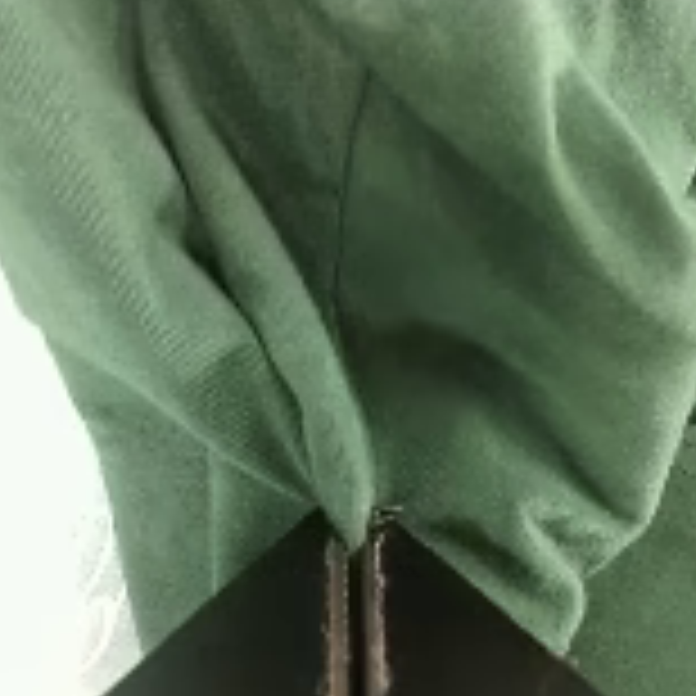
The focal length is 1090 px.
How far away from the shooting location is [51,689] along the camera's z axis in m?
0.235

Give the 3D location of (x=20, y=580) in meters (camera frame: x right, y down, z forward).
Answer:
(-0.065, 0.046, 0.216)

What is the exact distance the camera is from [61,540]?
0.219 m

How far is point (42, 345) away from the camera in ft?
0.645

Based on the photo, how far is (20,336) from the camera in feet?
0.633

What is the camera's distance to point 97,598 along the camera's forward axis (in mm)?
232

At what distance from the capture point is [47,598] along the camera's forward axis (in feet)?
0.732

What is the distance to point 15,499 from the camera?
0.207 m

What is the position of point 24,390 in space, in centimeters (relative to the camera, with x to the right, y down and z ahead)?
(-5.9, 0.8, 19.8)

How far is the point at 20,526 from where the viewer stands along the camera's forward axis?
0.691 feet

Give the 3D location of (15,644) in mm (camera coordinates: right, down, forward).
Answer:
(-68, 61, 223)

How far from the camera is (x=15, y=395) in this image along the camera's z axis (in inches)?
7.77
